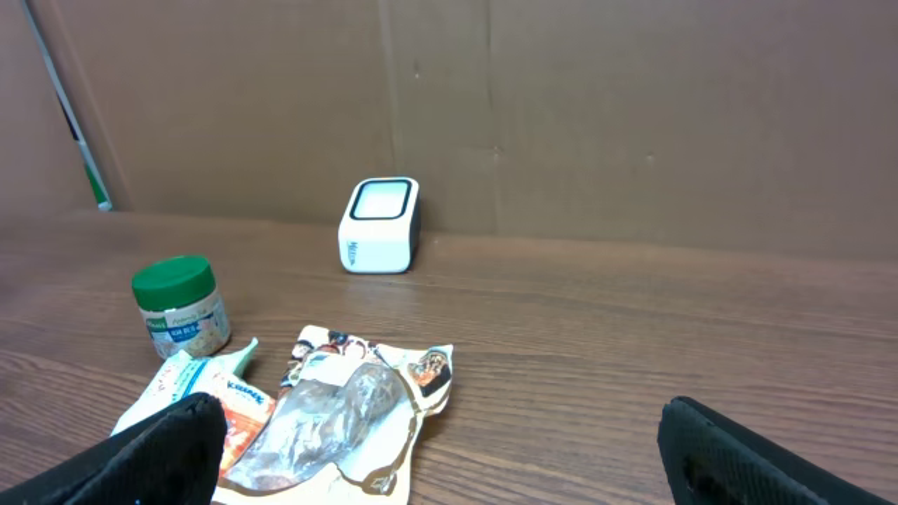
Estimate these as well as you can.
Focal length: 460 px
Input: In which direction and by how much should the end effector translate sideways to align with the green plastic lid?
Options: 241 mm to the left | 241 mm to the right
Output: 241 mm to the left
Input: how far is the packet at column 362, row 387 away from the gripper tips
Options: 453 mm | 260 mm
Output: 260 mm
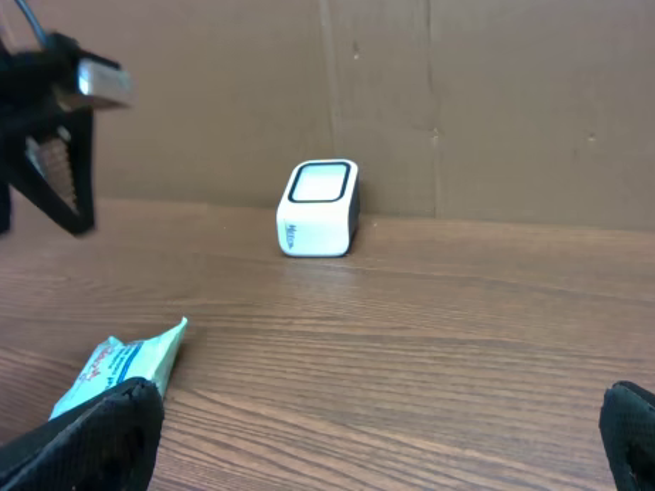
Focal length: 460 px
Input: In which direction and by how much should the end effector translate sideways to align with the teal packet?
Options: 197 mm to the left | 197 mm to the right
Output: 197 mm to the left
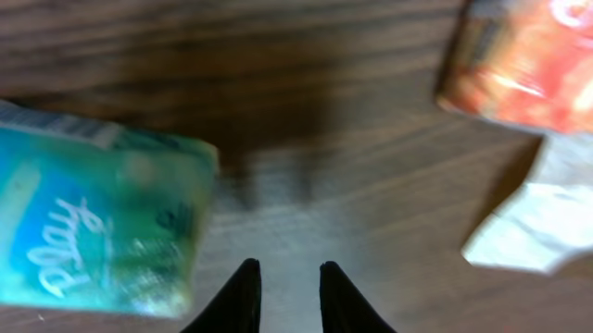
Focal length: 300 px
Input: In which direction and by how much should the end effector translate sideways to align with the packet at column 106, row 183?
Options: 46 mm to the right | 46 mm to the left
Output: 46 mm to the left
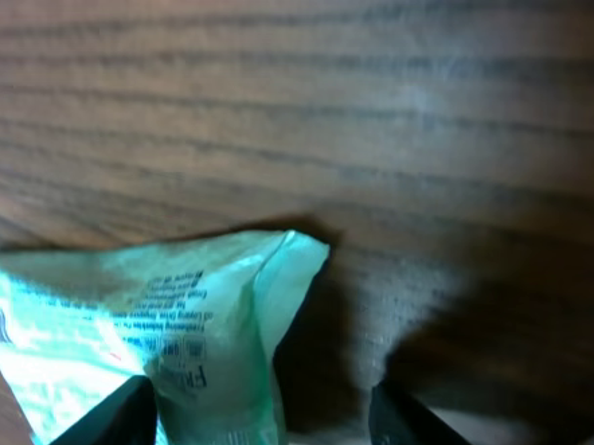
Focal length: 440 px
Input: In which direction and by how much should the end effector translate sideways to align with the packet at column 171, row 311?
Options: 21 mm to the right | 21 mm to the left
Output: 21 mm to the left
